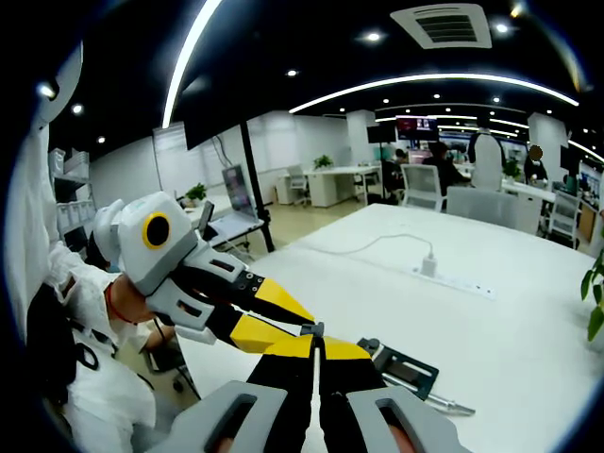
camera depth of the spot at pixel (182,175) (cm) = 351.5
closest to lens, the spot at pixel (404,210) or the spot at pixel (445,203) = spot at pixel (404,210)
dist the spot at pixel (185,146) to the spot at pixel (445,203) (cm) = 483.2
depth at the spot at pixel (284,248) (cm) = 78.5
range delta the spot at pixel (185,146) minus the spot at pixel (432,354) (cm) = 313.3
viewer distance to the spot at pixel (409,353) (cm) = 29.1
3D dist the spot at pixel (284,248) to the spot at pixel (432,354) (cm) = 63.3
